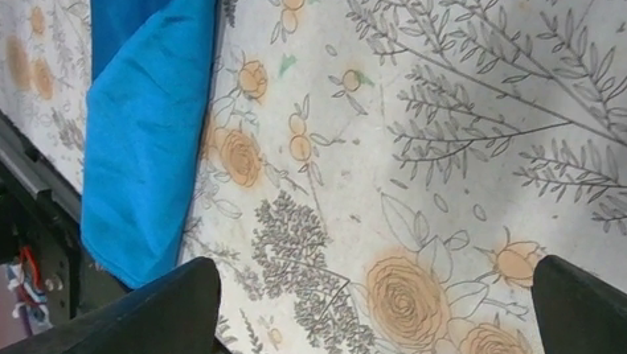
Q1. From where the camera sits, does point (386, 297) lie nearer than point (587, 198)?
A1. No

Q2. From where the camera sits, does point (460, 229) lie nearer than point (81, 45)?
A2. Yes

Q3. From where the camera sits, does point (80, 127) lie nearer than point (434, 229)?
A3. No

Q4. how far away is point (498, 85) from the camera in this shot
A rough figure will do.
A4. About 174 millimeters

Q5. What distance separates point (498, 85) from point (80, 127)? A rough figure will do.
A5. About 305 millimeters

